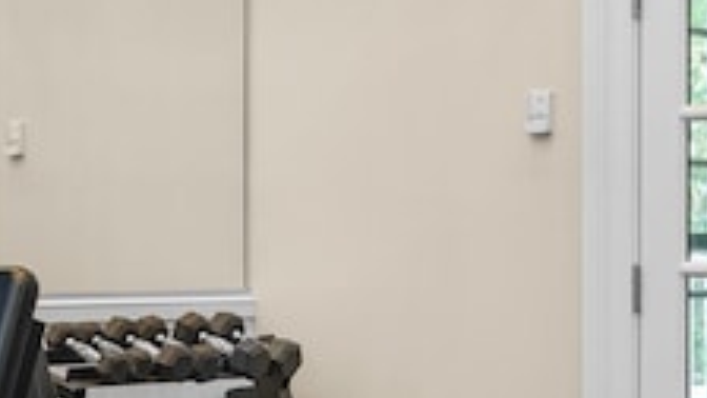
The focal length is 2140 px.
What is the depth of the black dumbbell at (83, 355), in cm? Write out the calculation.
Endpoints: (45, 346), (133, 346)
Physical size ~ 20.1 cm
Apparent size = 133 - 45 = 88 px
Depth = focal length * physical size / apparent size = 2140 * 20.1 / 88 = 488.8 cm
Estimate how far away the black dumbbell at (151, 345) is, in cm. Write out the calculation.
Endpoints: (98, 362), (193, 362)
Physical size ~ 22.1 cm
Apparent size = 193 - 98 = 95 px
Depth = focal length * physical size / apparent size = 2140 * 22.1 / 95 = 497.8 cm
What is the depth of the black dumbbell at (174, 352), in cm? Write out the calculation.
Endpoints: (130, 346), (234, 346)
Physical size ~ 24.8 cm
Apparent size = 234 - 130 = 104 px
Depth = focal length * physical size / apparent size = 2140 * 24.8 / 104 = 510.3 cm
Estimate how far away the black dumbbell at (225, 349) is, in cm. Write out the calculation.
Endpoints: (174, 339), (262, 340)
Physical size ~ 21.4 cm
Apparent size = sqrt((262 - 174)**2 + (340 - 339)**2) = 88 px
Depth = focal length * physical size / apparent size = 2140 * 21.4 / 88 = 520.4 cm
